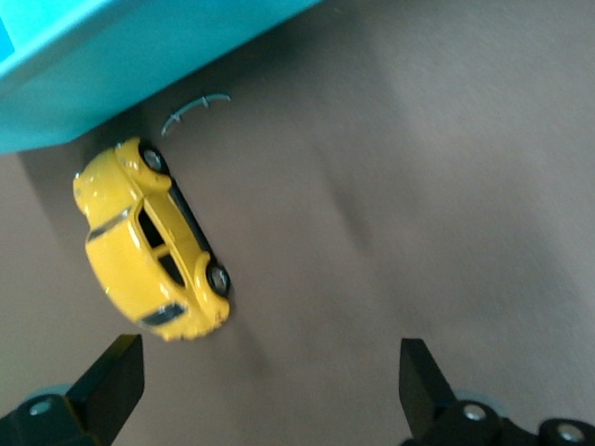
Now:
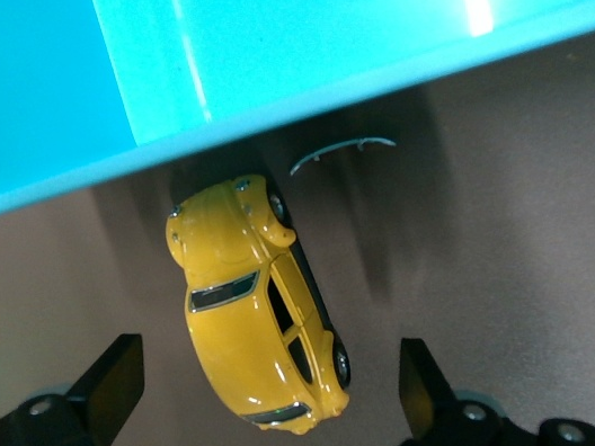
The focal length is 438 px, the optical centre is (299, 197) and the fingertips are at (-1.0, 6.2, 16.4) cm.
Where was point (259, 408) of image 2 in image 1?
[145, 309]
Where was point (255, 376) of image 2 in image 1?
[136, 284]
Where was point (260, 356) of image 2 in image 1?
[137, 267]
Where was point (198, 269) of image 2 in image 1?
[94, 213]
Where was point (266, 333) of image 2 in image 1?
[138, 248]
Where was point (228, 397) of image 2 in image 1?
[122, 303]
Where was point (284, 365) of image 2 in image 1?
[155, 272]
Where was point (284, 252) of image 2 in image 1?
[159, 192]
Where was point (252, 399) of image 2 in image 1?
[139, 303]
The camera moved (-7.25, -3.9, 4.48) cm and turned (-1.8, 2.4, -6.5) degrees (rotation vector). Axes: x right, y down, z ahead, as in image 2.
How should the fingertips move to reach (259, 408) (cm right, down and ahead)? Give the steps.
Match in image 1: (145, 309)
Lens distortion: small
Without the rotation = (145, 309) rotated by (1.8, -2.4, 6.5) degrees = (114, 277)
Disparity in x = 114 − 259 = -145 px
Pixels from centre = 114 − 299 = -185 px
Depth = (focal length × move right − pixels from centre × move ahead) / disparity = (438 × (-7.25) − (-185) × 4.48) / (-145) = (-3175.5 − (-828.8)) / (-145) = -2346.7 / (-145) = 16.2 cm
Right of the camera = (x − centre x) × depth / focal length = (259 − 299) × 16.2 / 438 = -1.5 cm
Down from the camera = (y − centre y) × depth / focal length = (408 − 197) × 16.2 / 438 = 7.8 cm
Offset = (right, down, depth) − fingertips = (-1.5, 7.8, 16.2) − (-1.0, 6.2, 16.4) = (-0.5, 1.6, -0.2) cm
Between the fingers? maybe
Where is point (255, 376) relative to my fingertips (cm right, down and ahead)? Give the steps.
Match in image 1: (136, 284)
Lens distortion: small
Without the rotation = (136, 284) rotated by (1.8, -2.4, 6.5) degrees = (108, 251)
Disparity in x = 108 − 255 = -147 px
Pixels from centre = 108 − 299 = -191 px
Depth = (focal length × move right − pixels from centre × move ahead) / disparity = (438 × (-7.25) − (-191) × 4.48) / (-147) = (-3175.5 − (-855.68)) / (-147) = -2319.82 / (-147) = 15.8 cm
Right of the camera = (x − centre x) × depth / focal length = (255 − 299) × 15.8 / 438 = -1.6 cm
Down from the camera = (y − centre y) × depth / focal length = (376 − 197) × 15.8 / 438 = 6.5 cm
Offset = (right, down, depth) − fingertips = (-1.6, 6.5, 15.8) − (-1.0, 6.2, 16.4) = (-0.6, 0.3, -0.6) cm
Between the fingers? yes
